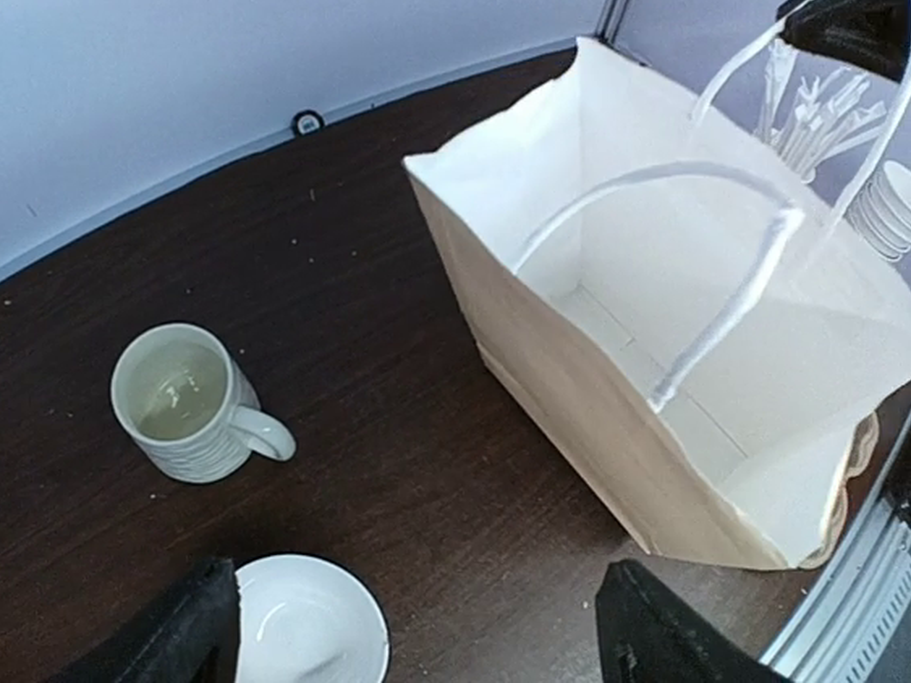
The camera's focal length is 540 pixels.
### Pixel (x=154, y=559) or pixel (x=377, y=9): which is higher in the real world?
pixel (x=377, y=9)

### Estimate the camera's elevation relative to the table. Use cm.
41.5 centimetres

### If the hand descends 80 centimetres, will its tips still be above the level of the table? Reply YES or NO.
NO

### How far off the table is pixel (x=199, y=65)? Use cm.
11.1 centimetres

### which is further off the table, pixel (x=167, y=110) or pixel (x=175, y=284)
pixel (x=167, y=110)

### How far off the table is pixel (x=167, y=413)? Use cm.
1.9 centimetres

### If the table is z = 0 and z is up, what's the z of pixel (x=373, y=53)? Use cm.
5.1 centimetres

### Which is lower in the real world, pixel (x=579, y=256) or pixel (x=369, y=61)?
pixel (x=369, y=61)

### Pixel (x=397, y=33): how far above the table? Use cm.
7.1 centimetres

